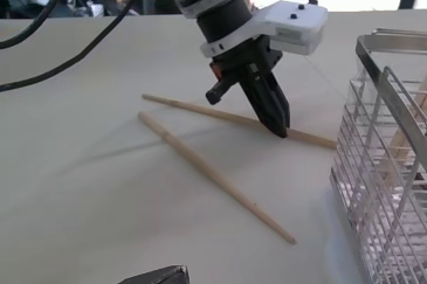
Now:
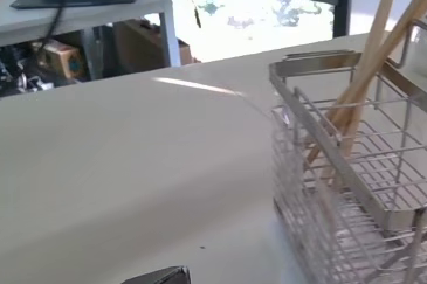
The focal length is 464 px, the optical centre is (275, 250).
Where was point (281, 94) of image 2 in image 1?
[366, 68]
